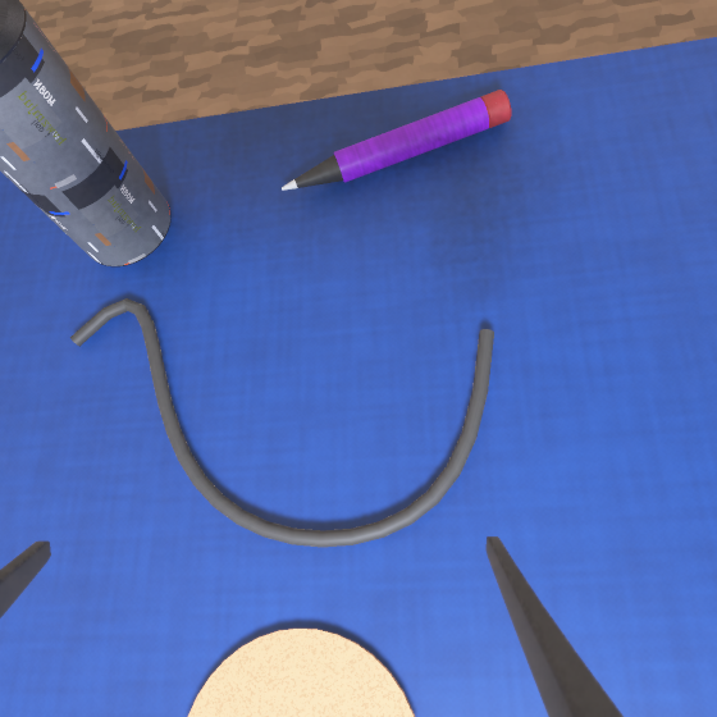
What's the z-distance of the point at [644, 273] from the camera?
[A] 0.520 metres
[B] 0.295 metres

[B] 0.295 metres

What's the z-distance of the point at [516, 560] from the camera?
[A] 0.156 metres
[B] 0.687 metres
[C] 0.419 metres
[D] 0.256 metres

[D] 0.256 metres

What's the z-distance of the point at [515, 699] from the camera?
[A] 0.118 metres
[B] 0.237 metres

[B] 0.237 metres

